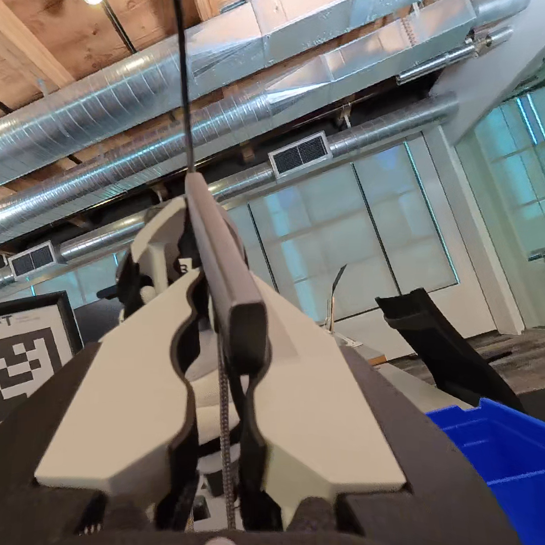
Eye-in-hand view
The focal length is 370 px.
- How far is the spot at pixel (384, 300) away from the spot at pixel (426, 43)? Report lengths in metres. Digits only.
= 2.87
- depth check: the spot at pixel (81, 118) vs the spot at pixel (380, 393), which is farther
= spot at pixel (81, 118)
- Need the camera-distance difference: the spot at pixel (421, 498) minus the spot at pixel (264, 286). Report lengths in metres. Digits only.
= -0.05
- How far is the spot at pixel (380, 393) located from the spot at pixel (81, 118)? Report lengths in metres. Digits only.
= 3.13
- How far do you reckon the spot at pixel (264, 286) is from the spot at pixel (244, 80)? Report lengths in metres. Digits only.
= 3.82
